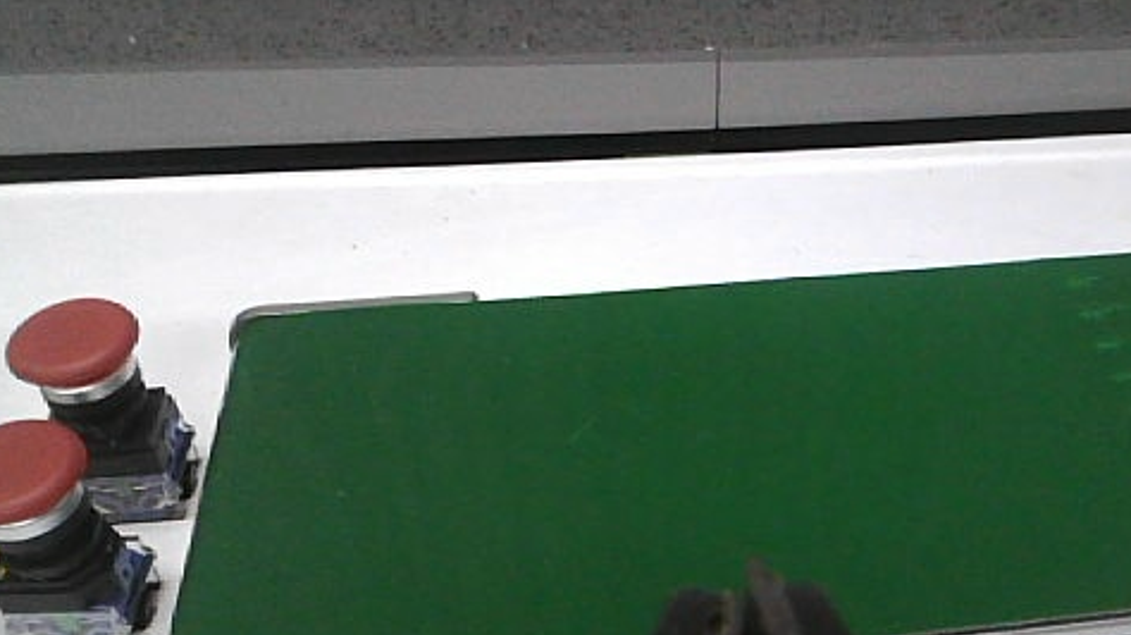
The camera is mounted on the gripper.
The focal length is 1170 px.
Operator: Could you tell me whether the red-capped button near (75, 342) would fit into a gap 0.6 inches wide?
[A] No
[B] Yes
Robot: A
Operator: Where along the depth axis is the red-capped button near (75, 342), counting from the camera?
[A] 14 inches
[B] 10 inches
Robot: A
